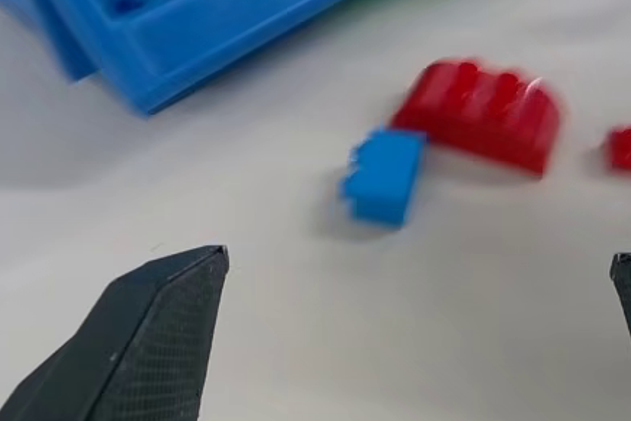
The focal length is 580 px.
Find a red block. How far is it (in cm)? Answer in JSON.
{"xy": [501, 118], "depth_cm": 21.0}
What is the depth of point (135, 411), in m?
0.07
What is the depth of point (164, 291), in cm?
7.4
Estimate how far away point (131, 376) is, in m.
0.06
